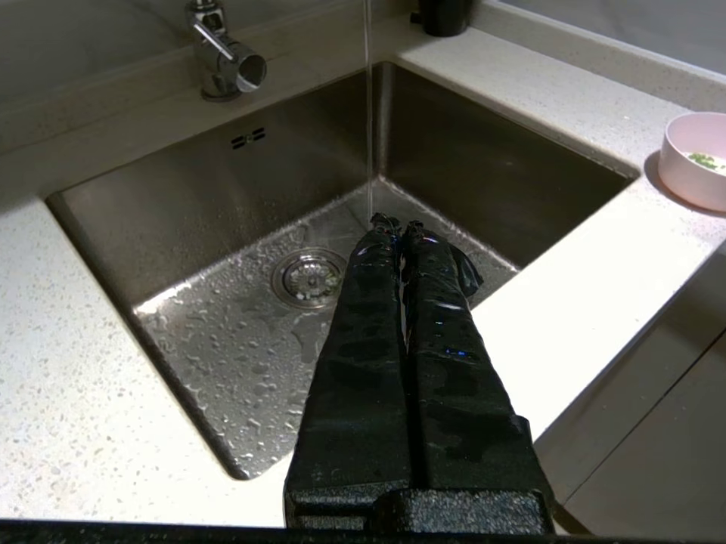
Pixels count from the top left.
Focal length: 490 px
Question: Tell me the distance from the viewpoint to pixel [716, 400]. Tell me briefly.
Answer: Roughly 57.3 cm.

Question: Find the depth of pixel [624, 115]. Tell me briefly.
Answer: Close to 60.6 cm.

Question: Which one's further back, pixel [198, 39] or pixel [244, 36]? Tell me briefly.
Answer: Farther: pixel [244, 36]

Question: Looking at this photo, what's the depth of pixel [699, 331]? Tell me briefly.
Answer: Maybe 54.7 cm.

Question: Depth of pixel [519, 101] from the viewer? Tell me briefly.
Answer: Pixel [519, 101] sits about 61.9 cm away.

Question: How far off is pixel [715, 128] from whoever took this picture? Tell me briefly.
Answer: It's roughly 55.6 cm from the lens.

